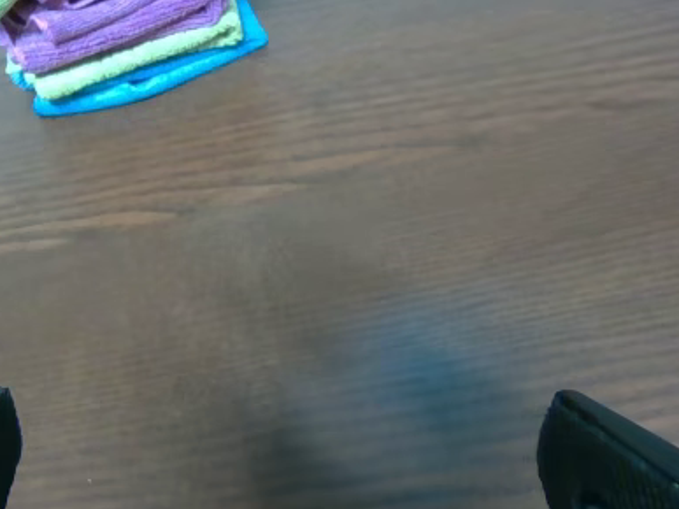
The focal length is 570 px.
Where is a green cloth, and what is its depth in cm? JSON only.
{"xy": [60, 83], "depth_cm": 37.9}
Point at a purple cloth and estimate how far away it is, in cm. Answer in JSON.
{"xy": [188, 9], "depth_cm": 37.2}
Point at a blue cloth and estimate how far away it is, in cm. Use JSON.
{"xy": [160, 76], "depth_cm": 40.0}
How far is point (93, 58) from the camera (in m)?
0.379
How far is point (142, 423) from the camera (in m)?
0.237
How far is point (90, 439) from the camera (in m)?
0.237
